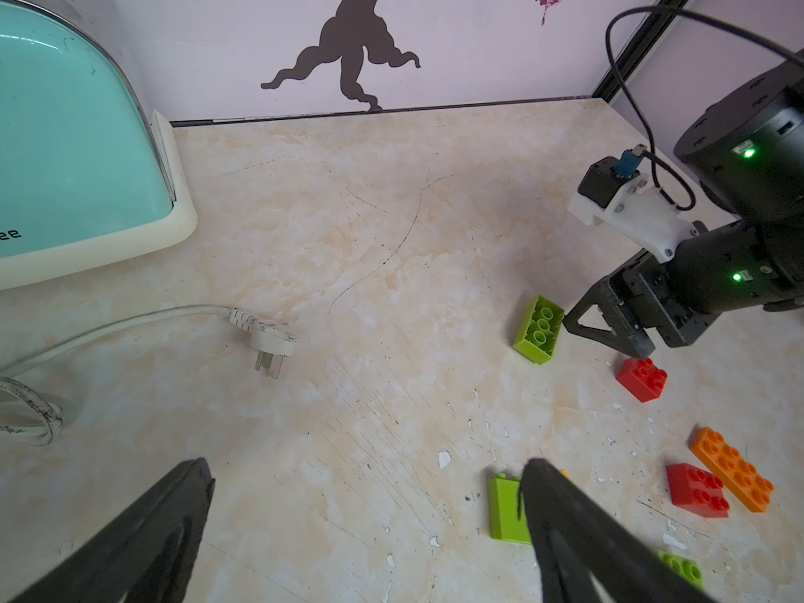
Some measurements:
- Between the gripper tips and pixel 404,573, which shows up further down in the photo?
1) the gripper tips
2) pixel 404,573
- 2) pixel 404,573
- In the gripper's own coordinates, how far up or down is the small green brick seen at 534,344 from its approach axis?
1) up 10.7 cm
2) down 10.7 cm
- 2) down 10.7 cm
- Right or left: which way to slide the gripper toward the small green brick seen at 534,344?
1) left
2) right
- 2) right
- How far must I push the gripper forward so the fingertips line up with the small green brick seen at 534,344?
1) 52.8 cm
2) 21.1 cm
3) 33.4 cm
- 2) 21.1 cm
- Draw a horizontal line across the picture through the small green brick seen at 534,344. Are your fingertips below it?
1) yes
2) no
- 1) yes
